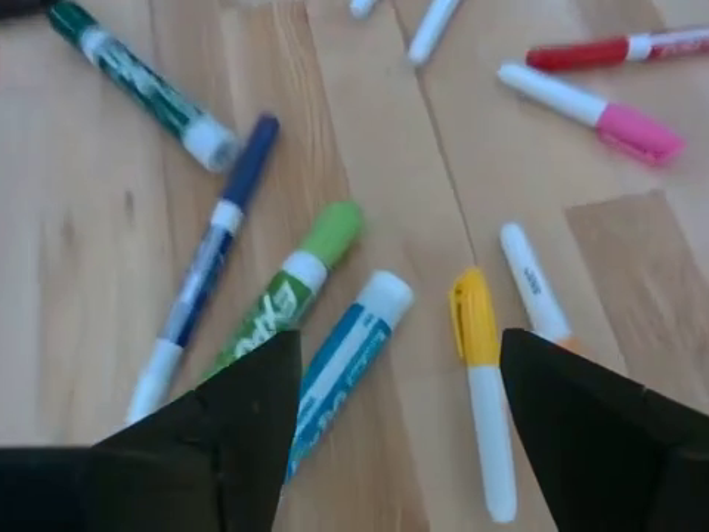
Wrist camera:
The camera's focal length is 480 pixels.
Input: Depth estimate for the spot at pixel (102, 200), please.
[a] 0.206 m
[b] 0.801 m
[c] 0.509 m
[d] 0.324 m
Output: a
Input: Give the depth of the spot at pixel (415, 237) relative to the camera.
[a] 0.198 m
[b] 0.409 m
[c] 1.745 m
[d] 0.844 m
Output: a
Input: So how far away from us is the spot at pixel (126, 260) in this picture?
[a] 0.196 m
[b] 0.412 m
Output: a
